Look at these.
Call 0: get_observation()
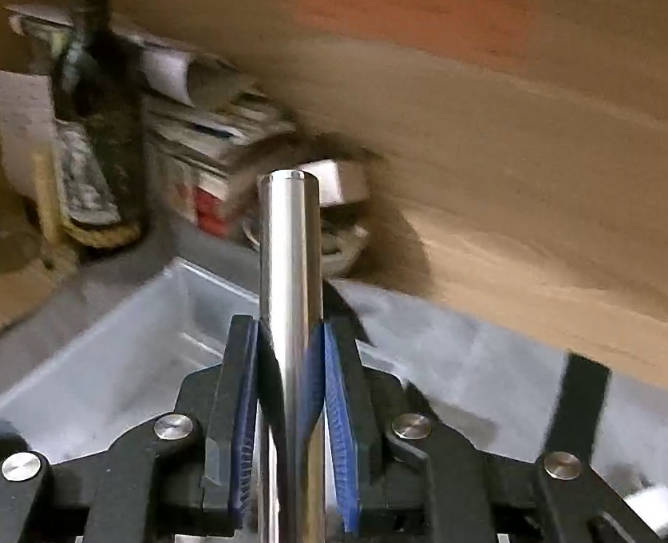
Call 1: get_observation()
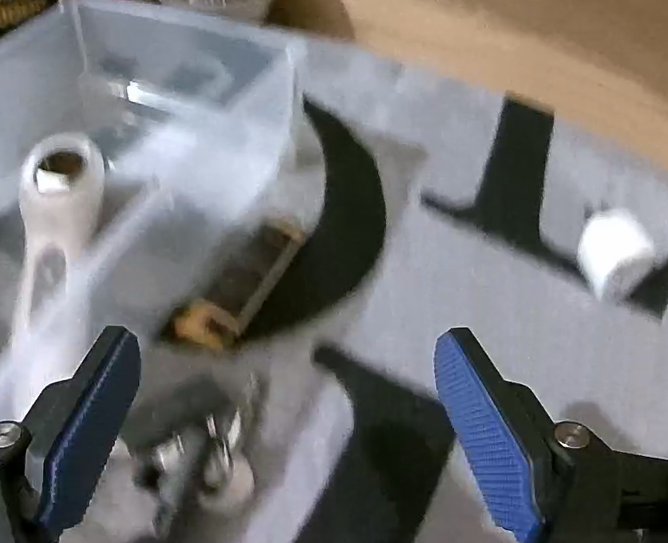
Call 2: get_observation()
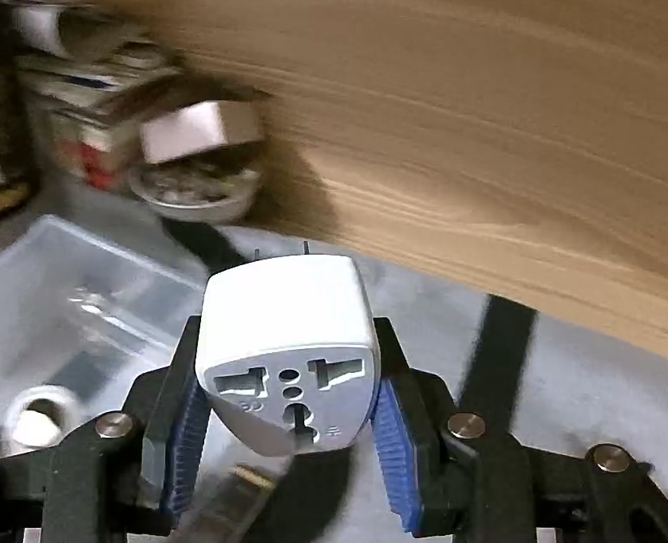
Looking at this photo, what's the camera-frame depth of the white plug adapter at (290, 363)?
It's 9.6 centimetres away.
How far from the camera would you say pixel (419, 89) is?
It's roughly 34.7 centimetres from the lens.
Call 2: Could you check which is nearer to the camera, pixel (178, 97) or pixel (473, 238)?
The nearer one is pixel (178, 97).
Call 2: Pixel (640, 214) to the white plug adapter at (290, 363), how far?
Close to 34.9 centimetres.
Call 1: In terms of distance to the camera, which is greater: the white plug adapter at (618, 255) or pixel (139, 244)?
The farther one is the white plug adapter at (618, 255).
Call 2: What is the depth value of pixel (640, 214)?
Somewhere near 33.3 centimetres.
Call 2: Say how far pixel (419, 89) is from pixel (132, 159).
Looks like 23.8 centimetres.
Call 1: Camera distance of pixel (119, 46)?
I'd estimate 25.8 centimetres.
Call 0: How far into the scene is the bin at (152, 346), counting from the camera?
31.4 centimetres or so.
